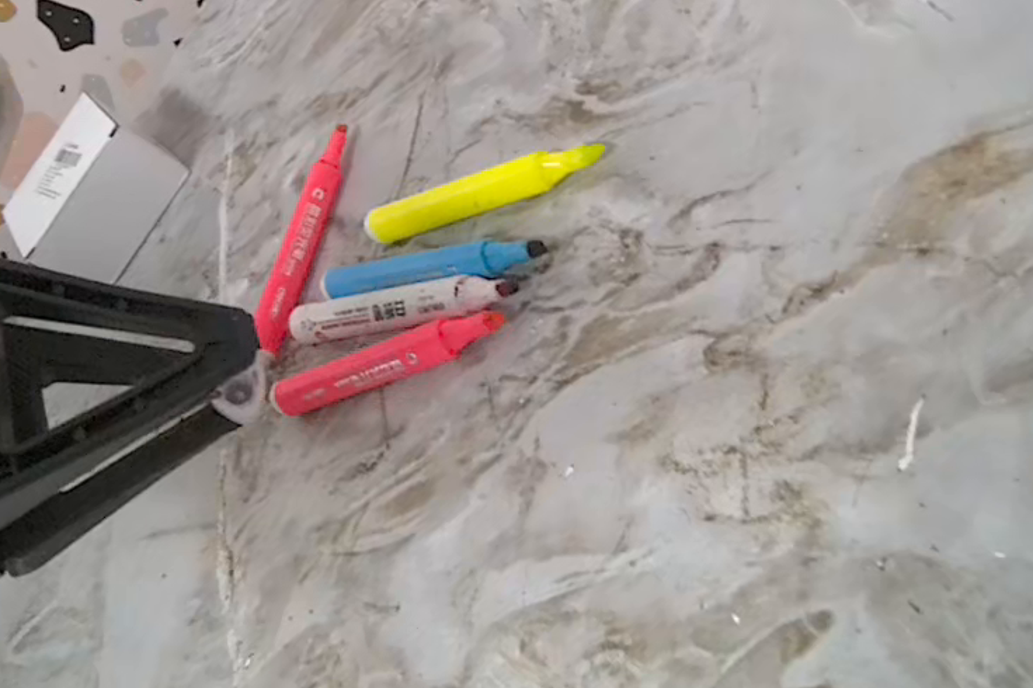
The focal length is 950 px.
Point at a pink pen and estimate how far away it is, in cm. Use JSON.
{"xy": [310, 218], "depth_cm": 45.5}
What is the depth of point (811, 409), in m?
0.265
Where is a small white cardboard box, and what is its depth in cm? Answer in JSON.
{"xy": [86, 207], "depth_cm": 55.6}
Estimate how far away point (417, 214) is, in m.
0.400
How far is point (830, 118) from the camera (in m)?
0.306
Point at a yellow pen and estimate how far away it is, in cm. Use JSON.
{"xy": [527, 177], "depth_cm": 36.8}
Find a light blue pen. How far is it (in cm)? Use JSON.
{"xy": [489, 259], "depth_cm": 35.9}
